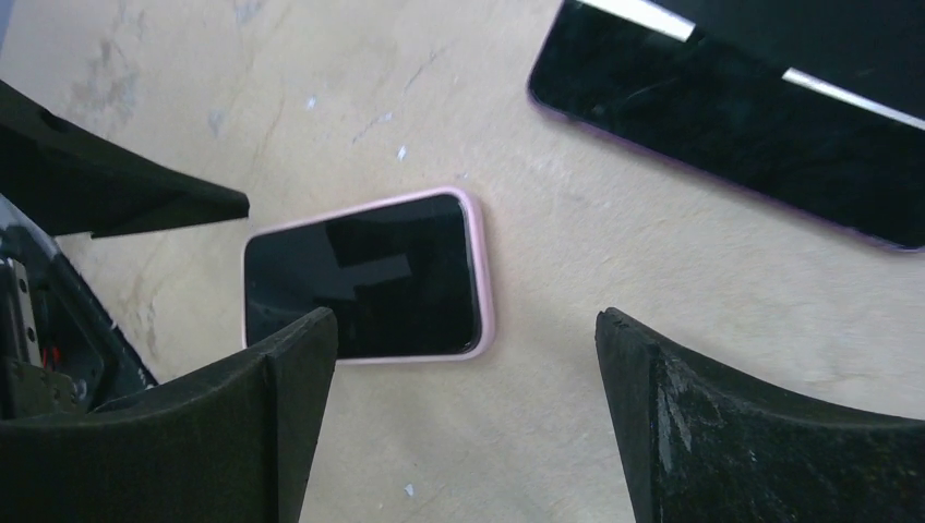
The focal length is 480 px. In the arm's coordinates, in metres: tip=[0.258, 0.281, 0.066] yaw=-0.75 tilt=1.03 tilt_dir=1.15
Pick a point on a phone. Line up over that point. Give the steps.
Phone: at (383, 260)
Going straight down, the gripper lands at: (534, 310)
Error right in the picture ≈ -0.069 m
Error up in the picture ≈ 0.022 m
Picture right, in the arm's axes = (cos(yaw), sin(yaw)) = (cos(-0.75), sin(-0.75)) = (0.732, -0.682)
Picture up, in the arm's axes = (-sin(yaw), cos(yaw)) = (0.682, 0.732)
Move = error right × picture right + error up × picture up = -0.069 × (0.732, -0.682) + 0.022 × (0.682, 0.732) = (-0.036, 0.063) m
New position = tip + move = (0.258, 0.281) + (-0.036, 0.063) = (0.222, 0.344) m
Distance to move = √((-0.036)² + 0.063²) = 0.073 m
Lined up before the move (within 0.02 m)? 0.073 ≥ 0.02, so no
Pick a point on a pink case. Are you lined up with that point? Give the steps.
Pink case: at (470, 206)
Going straight down, the gripper lands at: (534, 310)
Error right in the picture ≈ -0.023 m
Error up in the picture ≈ 0.044 m
Picture right, in the arm's axes = (cos(yaw), sin(yaw)) = (cos(-0.75), sin(-0.75)) = (0.732, -0.682)
Picture up, in the arm's axes = (-sin(yaw), cos(yaw)) = (0.682, 0.732)
Move = error right × picture right + error up × picture up = -0.023 × (0.732, -0.682) + 0.044 × (0.682, 0.732) = (0.013, 0.048) m
New position = tip + move = (0.258, 0.281) + (0.013, 0.048) = (0.271, 0.329) m
Distance to move = √(0.013² + 0.048²) = 0.050 m
Lined up (within 0.02 m)? 0.050 ≥ 0.02, so no
